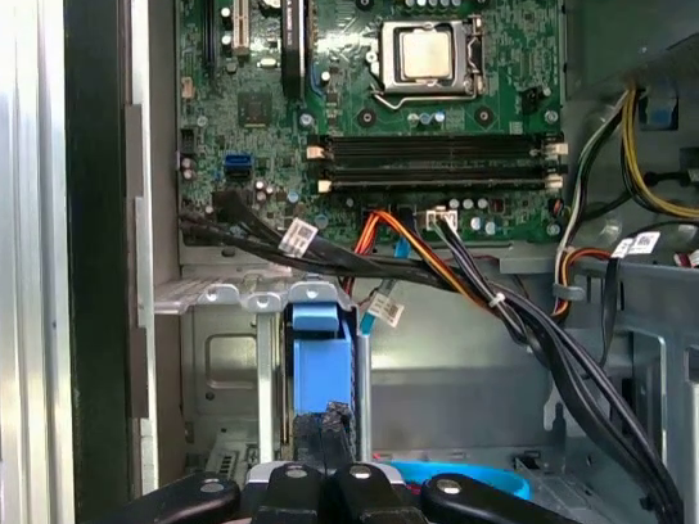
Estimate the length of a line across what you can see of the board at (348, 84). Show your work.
Real size ~ 24.3 cm
Endpoints: (180, 84), (559, 84)
Size in pixels = 559 - 180 = 379 px
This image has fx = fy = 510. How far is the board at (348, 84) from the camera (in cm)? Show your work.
Distance = focal length * real size / size in pixels = 510 * 24.3 / 379 = 32.7 cm
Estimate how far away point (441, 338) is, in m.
0.343
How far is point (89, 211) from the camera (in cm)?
16.7
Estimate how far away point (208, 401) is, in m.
0.338
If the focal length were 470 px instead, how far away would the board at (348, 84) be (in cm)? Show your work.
Distance = focal length * real size / size in pixels = 470 * 24.3 / 379 = 30.1 cm
